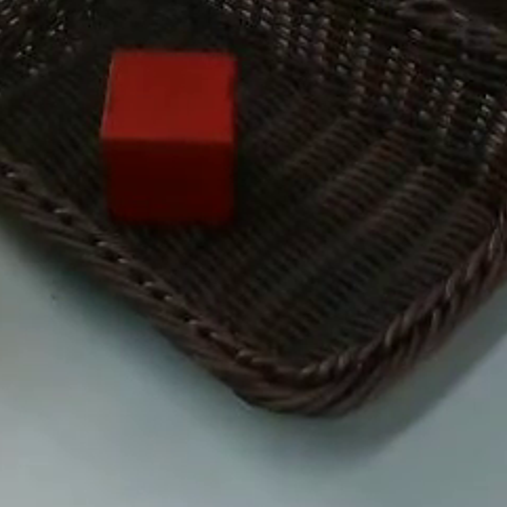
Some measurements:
Does the small red block at [171, 97] span more than 3.9 in in width?
Answer: no
Which way sideways should the small red block at [171, 97] move so that it sits halfway across the photo horizontally?
Answer: right
